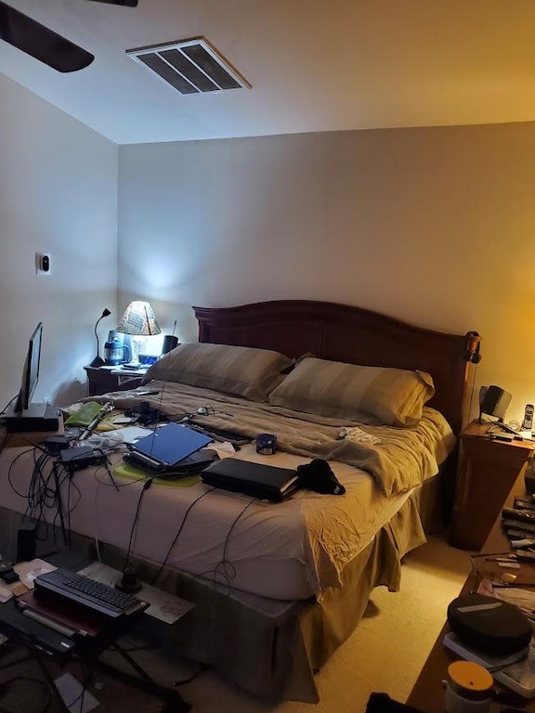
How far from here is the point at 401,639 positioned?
218 cm

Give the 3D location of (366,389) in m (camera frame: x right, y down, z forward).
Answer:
(0.55, 0.18, 3.03)

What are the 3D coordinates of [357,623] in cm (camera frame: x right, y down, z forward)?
(35, 105, 213)

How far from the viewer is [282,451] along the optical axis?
7.96 ft

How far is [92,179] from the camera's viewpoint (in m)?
4.31

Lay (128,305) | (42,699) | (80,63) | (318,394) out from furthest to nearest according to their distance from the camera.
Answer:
(128,305), (318,394), (80,63), (42,699)

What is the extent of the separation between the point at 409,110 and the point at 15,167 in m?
2.54

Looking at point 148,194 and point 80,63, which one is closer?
point 80,63

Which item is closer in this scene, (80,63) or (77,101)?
(80,63)

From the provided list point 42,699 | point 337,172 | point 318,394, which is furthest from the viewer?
point 337,172

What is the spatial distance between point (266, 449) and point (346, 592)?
658mm

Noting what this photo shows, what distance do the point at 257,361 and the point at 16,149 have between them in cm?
214

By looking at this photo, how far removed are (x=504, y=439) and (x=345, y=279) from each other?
4.74 ft

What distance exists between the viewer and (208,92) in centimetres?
337

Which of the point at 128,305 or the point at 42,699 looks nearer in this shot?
the point at 42,699

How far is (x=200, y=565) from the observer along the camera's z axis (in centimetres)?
183

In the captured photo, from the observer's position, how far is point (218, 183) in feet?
13.6

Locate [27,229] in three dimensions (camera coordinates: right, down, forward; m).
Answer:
(-1.66, -0.87, 3.77)

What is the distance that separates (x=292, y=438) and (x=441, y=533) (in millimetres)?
1290

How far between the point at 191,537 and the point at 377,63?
7.74 ft

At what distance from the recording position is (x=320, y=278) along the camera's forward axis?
3780 millimetres

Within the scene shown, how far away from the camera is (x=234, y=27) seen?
2586 millimetres

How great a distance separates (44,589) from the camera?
5.32ft
